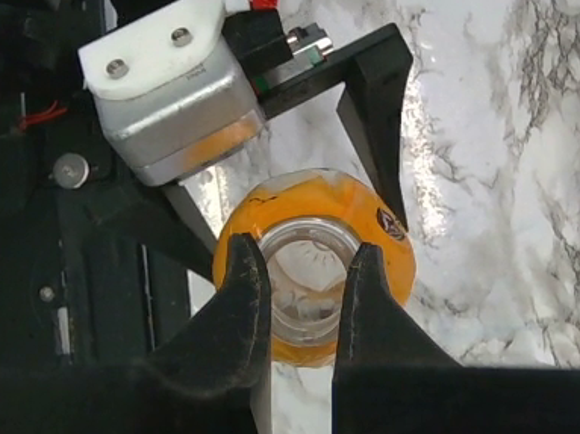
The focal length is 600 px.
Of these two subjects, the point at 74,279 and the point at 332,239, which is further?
the point at 74,279

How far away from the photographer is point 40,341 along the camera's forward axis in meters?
0.499

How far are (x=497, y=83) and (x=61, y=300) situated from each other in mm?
394

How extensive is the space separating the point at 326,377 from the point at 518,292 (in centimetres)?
45.7

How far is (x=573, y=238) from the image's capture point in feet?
1.478

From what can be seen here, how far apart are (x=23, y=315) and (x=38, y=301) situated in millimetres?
16

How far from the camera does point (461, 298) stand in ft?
1.506

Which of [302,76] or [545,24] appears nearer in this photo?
[302,76]

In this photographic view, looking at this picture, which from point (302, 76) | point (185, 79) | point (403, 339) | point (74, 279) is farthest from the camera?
point (74, 279)

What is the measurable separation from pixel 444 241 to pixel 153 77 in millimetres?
345

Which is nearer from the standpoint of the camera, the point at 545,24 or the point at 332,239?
the point at 332,239

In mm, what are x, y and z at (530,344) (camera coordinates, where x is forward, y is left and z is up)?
(449, -186, -98)

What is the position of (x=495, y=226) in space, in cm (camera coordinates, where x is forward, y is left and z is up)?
(45.9, -16.3, -0.7)

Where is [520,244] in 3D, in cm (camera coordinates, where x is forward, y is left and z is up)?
(45.6, -18.1, -2.2)

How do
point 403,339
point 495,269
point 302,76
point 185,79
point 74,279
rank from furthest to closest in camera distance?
point 74,279 > point 495,269 > point 302,76 > point 185,79 > point 403,339

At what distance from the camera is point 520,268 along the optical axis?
455 mm

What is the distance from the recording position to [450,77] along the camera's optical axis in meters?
0.473

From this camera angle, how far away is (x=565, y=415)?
0.032 metres

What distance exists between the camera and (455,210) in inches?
18.29

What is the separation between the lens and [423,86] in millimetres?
476

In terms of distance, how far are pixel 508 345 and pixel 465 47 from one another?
0.793 ft

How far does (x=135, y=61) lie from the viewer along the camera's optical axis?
168mm

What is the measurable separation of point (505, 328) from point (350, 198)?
12.76 inches
